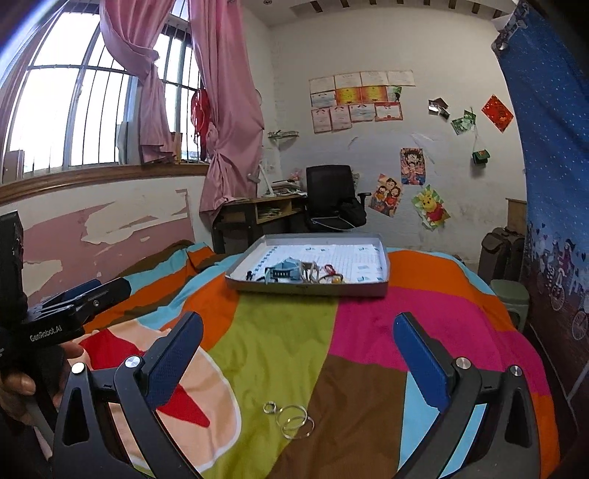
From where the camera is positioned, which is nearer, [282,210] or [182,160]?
[182,160]

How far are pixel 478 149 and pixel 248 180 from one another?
219.4cm

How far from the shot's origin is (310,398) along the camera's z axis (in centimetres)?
27.4

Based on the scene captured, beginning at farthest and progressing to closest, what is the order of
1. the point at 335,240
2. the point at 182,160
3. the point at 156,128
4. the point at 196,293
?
the point at 182,160 > the point at 156,128 > the point at 335,240 > the point at 196,293

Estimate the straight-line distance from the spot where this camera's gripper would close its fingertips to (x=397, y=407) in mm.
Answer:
236

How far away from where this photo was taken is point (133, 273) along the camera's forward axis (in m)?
0.86

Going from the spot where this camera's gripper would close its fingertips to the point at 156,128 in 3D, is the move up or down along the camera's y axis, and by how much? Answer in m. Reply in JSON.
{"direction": "up", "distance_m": 0.659}

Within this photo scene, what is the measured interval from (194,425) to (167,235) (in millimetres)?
1142

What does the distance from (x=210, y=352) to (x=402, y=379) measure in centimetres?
32.7

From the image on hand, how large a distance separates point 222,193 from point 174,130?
573mm

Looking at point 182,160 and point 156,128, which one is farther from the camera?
point 182,160

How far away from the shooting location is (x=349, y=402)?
0.25 meters

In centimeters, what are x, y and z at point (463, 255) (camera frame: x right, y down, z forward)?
(166.0, 6.8, 179.7)

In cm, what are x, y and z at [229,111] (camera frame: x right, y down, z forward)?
(-50.3, -103.6, 143.0)

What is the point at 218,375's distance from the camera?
1.031ft

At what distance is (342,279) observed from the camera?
0.44 m

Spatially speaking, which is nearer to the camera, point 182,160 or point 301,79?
point 182,160

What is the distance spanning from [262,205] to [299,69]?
183.0cm

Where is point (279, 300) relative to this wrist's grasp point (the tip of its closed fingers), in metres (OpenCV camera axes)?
(-0.034, 0.066, 0.311)

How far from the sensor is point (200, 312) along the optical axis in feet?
1.49

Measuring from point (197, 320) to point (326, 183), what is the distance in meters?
2.03

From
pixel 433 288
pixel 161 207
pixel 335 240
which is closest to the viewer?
pixel 433 288

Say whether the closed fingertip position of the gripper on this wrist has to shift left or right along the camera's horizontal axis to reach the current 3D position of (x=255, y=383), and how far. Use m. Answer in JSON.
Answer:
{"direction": "left", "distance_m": 0.066}

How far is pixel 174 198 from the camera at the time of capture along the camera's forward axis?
1.17 meters

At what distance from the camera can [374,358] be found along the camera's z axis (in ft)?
1.00

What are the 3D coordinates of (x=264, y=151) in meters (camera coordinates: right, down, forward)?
(-0.317, -0.950, 2.059)

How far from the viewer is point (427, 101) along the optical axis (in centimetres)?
157.4
